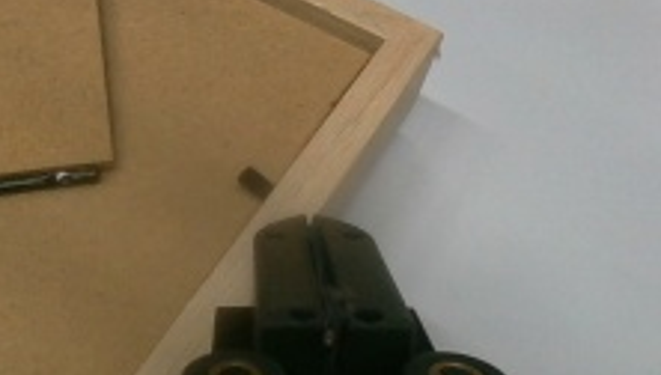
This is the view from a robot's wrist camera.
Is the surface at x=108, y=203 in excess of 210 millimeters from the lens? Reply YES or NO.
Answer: NO
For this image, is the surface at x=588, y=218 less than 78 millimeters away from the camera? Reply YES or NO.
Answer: NO
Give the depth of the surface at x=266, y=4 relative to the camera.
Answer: 145 millimeters
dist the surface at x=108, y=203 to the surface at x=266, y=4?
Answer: 59 millimeters
